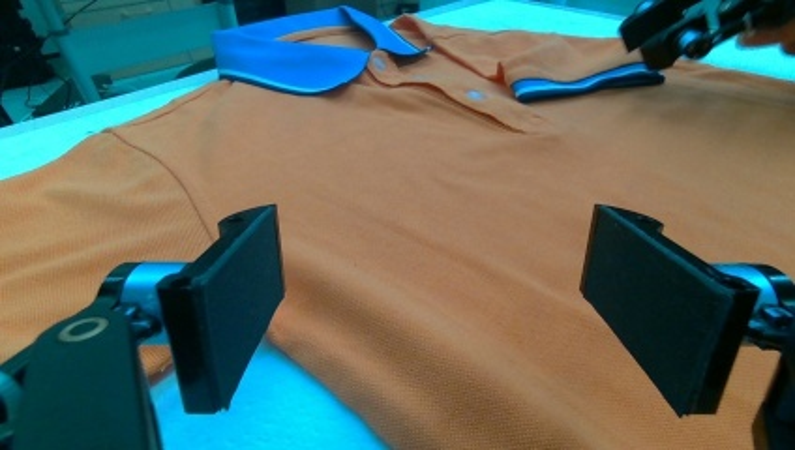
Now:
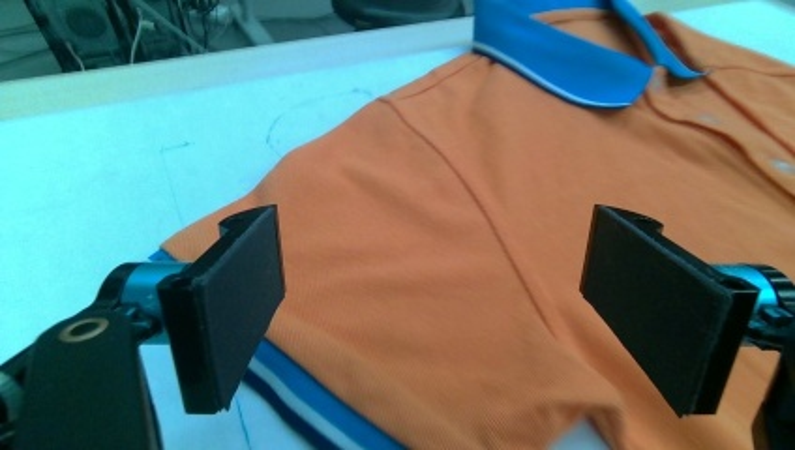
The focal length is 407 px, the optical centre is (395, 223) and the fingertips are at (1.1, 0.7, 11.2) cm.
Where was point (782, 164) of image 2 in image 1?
[473, 93]
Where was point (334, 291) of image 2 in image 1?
out of view
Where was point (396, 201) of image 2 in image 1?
[98, 204]
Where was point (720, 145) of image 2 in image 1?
[426, 92]
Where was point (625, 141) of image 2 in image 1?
[349, 111]
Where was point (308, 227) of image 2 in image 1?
out of view
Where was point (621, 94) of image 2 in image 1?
[342, 76]
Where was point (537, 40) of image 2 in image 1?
[267, 54]
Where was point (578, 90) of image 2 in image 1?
[304, 83]
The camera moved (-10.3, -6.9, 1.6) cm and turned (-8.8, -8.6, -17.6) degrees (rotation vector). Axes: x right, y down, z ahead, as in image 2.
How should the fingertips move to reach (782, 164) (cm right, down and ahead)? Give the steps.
In image 1: (473, 93)
Lens distortion: small
Without the rotation = (473, 93) rotated by (8.8, 8.6, 17.6) degrees = (596, 56)
Shift in x = 596 - 782 = -186 px
Pixels from centre = 596 - 395 = 201 px
Depth = (focal length * move right - pixels from centre * move ahead) / shift = (407 * (-10.3) - 201 * 1.6) / (-186) = (-4192.1 - 321.6) / (-186) = -4513.7 / (-186) = 24.3 cm
Right of the camera ≈ 23.3 cm
Down from the camera ≈ -3.6 cm
Offset = (right, down, depth) - fingertips = (23.3, -3.6, 24.3) - (1.1, 0.7, 11.2) = (22.2, -4.3, 13.1) cm
Would closing now pinch that exact spot? no
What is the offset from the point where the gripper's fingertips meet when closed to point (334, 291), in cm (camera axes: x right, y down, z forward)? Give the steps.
In image 1: out of view, so can't triangulate
Depth ≈ 15.9 cm
Right of the camera = (x - centre x) * depth / focal length = (334 - 395) * 15.9 / 407 = -2.4 cm
Down from the camera = (y - centre y) * depth / focal length = (291 - 223) * 15.9 / 407 = 2.7 cm
Offset = (right, down, depth) - fingertips = (-2.4, 2.7, 15.9) - (1.1, 0.7, 11.2) = (-3.5, 2.0, 4.7) cm
Would closing now pinch that exact spot? no
